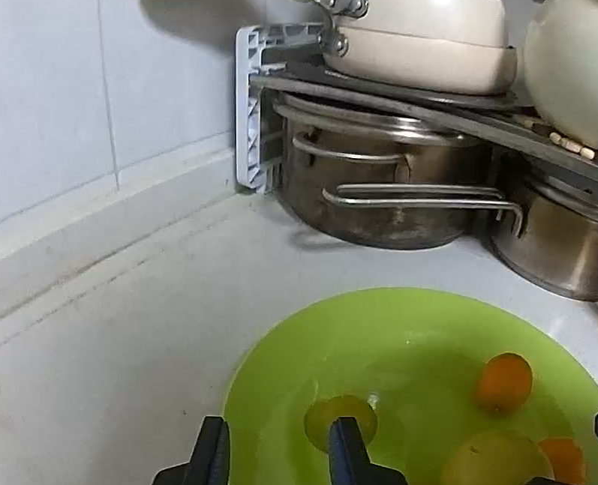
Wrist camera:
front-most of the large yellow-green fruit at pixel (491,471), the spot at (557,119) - the large yellow-green fruit at pixel (491,471)
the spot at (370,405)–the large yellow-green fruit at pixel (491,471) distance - 2.9 in
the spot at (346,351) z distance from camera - 10.5 in
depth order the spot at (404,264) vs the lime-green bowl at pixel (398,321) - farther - the spot at (404,264)
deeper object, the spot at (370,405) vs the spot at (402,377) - the spot at (402,377)
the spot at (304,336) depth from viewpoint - 10.5 in
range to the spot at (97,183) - 13.8 in
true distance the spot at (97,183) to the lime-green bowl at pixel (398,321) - 10.0 in
